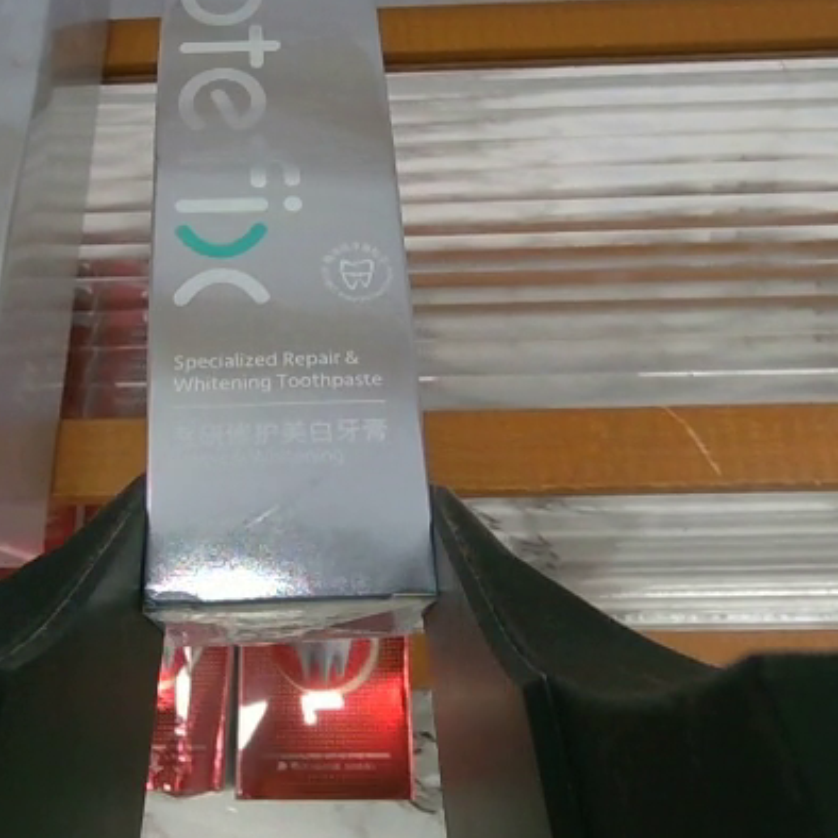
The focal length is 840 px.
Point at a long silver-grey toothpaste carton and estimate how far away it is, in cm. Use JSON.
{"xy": [286, 460], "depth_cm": 12.4}
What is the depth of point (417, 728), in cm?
32.2
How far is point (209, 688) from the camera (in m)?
0.270
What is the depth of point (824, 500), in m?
0.340
